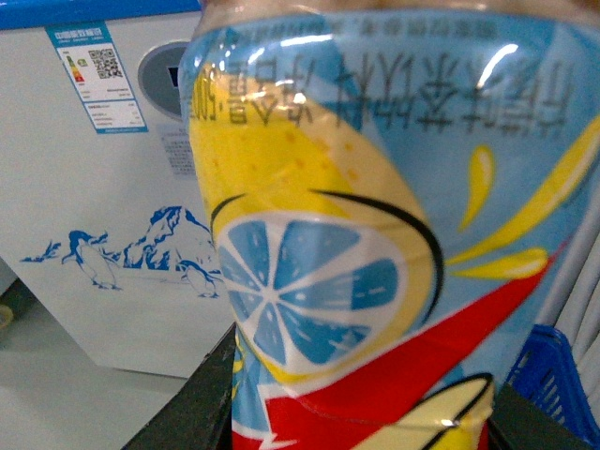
Roughly how far is the drink at [375, 207] from the spot at [112, 239] in the actual scene, in cm? Digits only. Answer: 52.7
In this picture, how far from the camera is the drink at [375, 207], in cm? Digits only. Answer: 5.9
Need to know the nearer one: the spot at [279, 185] or the spot at [147, 275]. Answer: spot at [279, 185]
